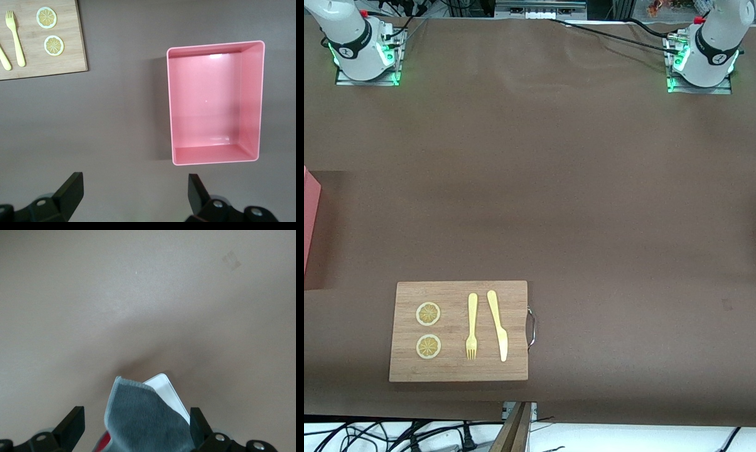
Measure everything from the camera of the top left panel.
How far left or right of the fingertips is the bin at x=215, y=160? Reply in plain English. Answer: The off-center distance of the bin at x=215, y=160 from the gripper centerline is 20 cm right.
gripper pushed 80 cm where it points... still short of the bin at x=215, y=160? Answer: No
